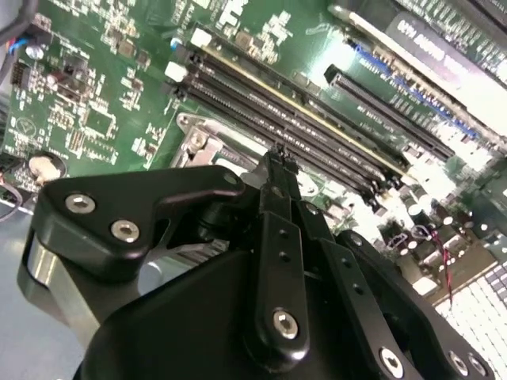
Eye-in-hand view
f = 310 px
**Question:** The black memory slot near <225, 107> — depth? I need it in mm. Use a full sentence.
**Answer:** The estimated depth of the black memory slot near <225, 107> from the camera is 181 mm.

